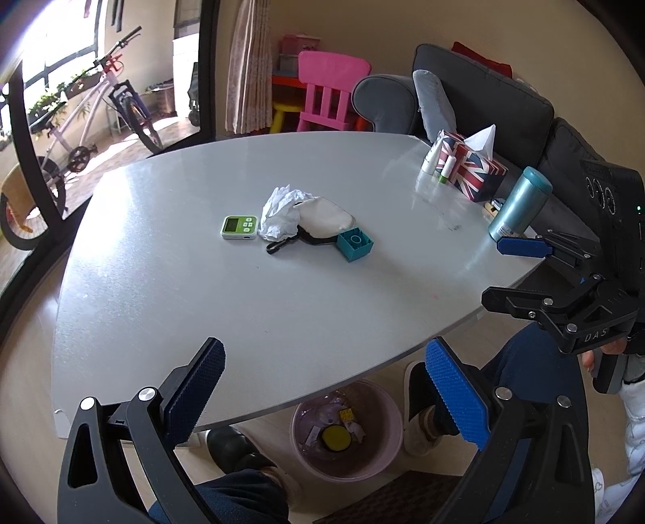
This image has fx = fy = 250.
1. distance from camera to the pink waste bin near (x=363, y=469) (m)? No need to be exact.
0.36m
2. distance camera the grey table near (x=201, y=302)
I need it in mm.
236mm
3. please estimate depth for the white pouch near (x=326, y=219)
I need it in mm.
319mm
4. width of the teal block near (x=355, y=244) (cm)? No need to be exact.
4cm
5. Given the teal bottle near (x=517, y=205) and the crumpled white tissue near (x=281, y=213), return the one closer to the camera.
the crumpled white tissue
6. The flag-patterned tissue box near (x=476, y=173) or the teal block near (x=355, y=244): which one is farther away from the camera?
the flag-patterned tissue box
